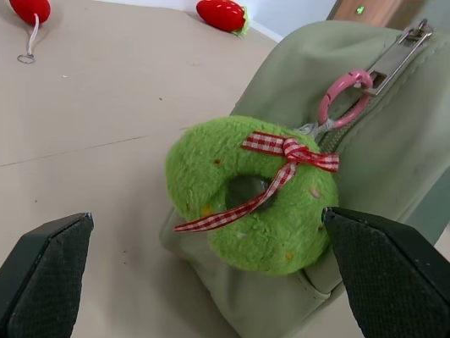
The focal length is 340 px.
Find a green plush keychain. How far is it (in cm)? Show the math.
Pixel: (227, 158)
Edges: (233, 265), (265, 122)
Size in pixels = √((265 − 233)² + (265 − 122)²) = 147 px
Real size ≈ 6.0 cm
Depth = focal length × real size / size in pixels = 340 × 6.0 / 147 = 13.9 cm
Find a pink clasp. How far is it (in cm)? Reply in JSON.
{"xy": [357, 76], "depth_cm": 12.4}
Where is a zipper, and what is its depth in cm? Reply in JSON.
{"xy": [413, 40], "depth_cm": 12.7}
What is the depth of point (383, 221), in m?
0.082
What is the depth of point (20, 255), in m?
0.071
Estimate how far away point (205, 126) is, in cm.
13.4
